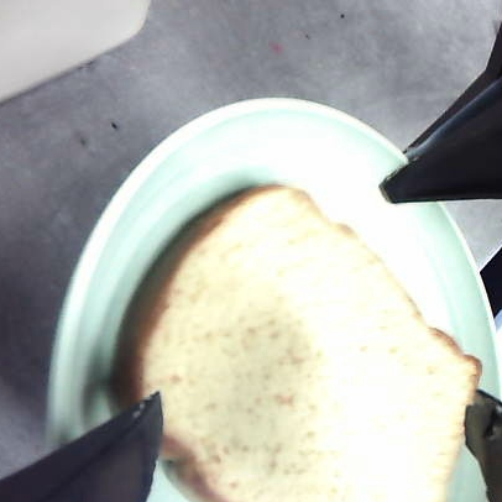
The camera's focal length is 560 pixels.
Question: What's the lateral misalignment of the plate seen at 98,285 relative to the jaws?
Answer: Left 5.5 centimeters

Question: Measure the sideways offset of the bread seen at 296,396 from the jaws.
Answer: Left 0.6 centimeters

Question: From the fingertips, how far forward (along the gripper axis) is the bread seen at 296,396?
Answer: 2.9 centimeters

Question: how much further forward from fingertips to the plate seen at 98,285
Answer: 1.9 centimeters

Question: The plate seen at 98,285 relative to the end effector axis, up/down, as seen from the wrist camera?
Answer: Up 2.5 centimeters

